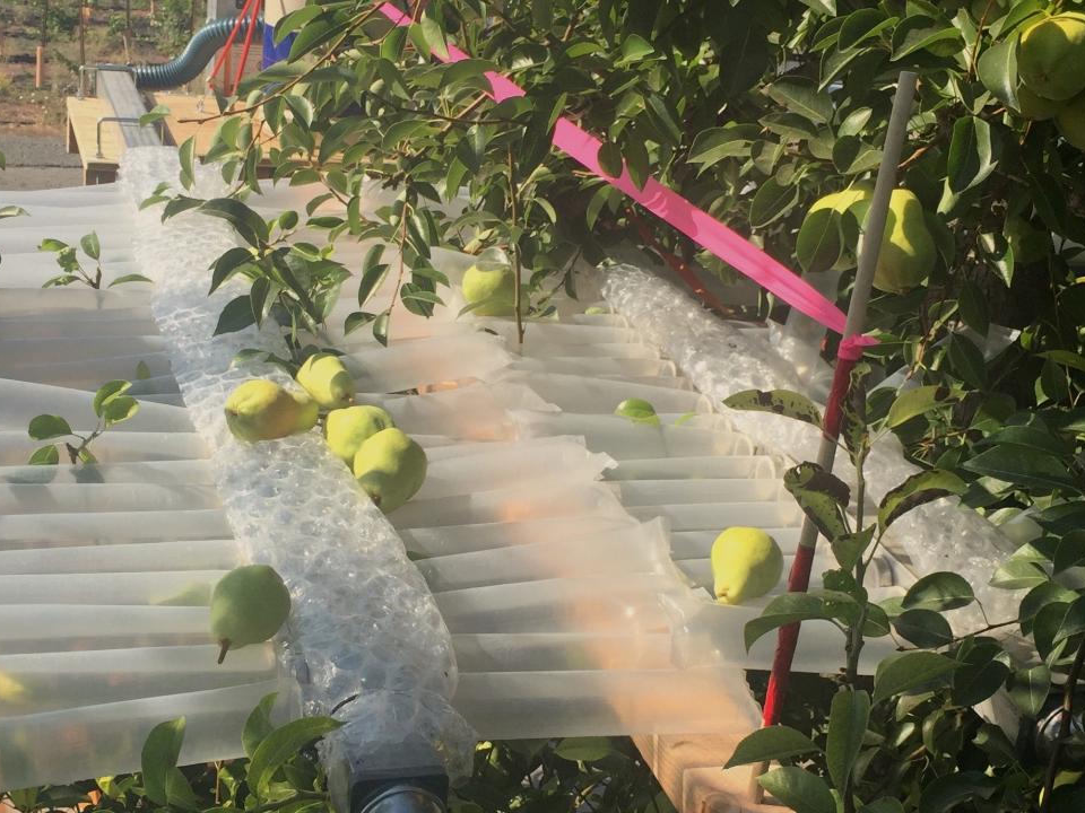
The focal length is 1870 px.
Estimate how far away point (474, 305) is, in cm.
305.9
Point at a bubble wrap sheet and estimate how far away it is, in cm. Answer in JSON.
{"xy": [300, 513], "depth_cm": 244.9}
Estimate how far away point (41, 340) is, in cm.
286.9
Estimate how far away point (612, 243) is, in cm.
337.4
